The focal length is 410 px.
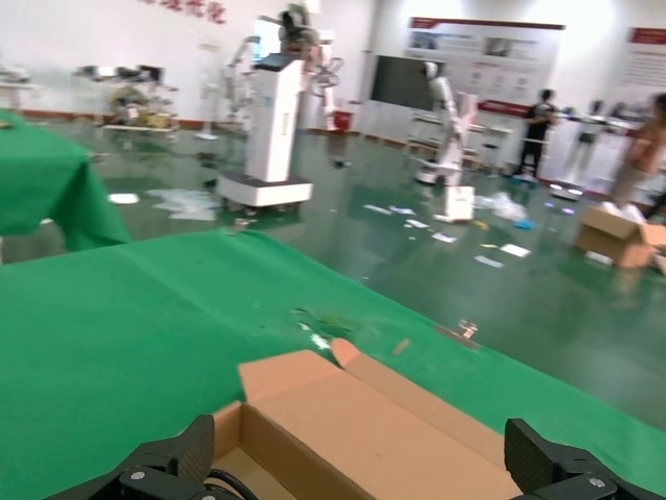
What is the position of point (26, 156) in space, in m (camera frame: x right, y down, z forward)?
(-0.848, -0.263, 1.107)

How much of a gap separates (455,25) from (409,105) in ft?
4.407

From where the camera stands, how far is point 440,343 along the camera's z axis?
631 millimetres

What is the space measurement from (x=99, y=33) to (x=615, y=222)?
546.2cm

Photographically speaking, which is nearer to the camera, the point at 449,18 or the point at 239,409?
the point at 239,409

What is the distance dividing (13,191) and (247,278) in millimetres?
862

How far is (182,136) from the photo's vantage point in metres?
5.192

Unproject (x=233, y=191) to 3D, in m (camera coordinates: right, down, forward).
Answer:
(-0.741, -0.449, 2.978)

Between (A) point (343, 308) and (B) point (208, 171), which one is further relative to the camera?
(B) point (208, 171)

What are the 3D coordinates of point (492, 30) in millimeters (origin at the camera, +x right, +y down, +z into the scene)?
(2172, -3060, 5570)

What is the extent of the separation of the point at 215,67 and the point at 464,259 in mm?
4181

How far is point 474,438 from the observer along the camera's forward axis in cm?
45.6

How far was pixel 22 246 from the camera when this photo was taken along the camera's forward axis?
199.0cm

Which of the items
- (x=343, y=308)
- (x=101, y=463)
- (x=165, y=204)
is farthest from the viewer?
(x=165, y=204)

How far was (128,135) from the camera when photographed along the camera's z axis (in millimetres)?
4708

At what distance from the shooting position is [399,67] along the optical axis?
19.205 ft

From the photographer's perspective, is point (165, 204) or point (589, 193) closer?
point (165, 204)

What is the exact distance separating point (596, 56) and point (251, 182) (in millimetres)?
4790

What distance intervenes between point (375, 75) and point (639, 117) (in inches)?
136.01

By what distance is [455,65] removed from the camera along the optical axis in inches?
233.12

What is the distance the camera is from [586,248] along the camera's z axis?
3579mm

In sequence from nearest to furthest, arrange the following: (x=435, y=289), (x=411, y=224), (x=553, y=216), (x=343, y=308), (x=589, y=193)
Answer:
1. (x=343, y=308)
2. (x=435, y=289)
3. (x=411, y=224)
4. (x=553, y=216)
5. (x=589, y=193)

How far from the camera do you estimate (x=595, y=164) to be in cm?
500.5
